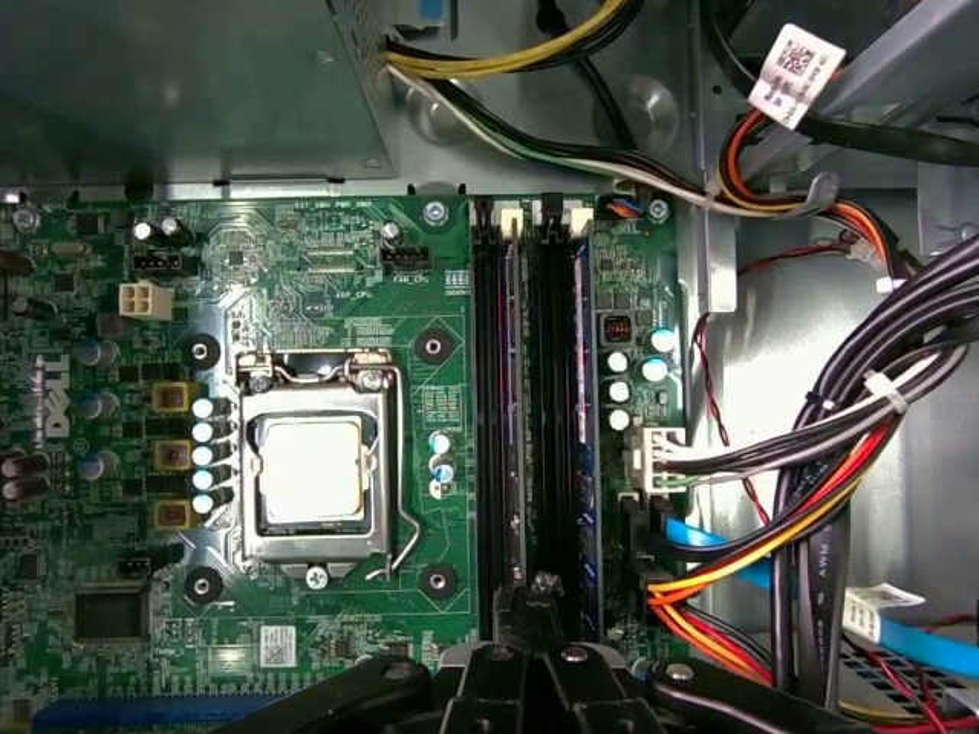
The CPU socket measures five centimetres across.
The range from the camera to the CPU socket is nineteen centimetres.
